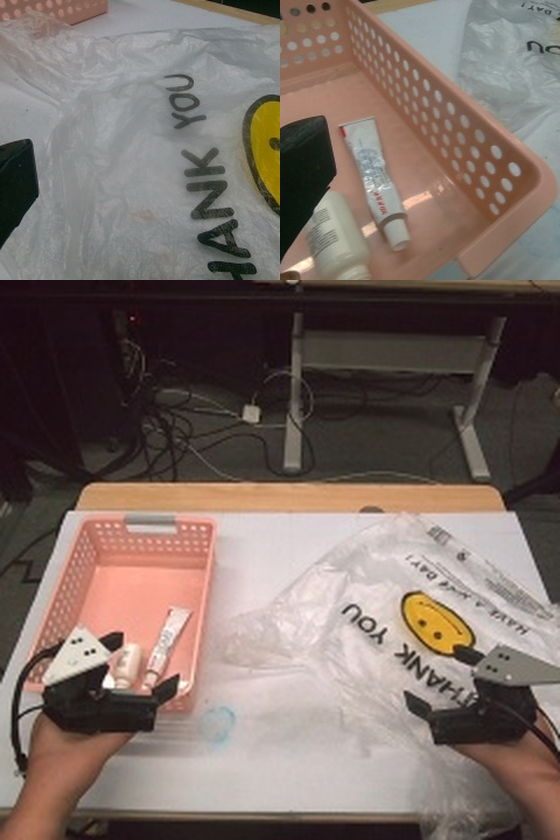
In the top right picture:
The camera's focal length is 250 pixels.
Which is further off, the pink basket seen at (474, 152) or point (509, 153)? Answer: pink basket seen at (474, 152)
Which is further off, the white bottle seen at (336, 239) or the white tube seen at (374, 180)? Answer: white tube
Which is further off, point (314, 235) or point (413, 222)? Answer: point (413, 222)
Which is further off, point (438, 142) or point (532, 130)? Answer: point (532, 130)
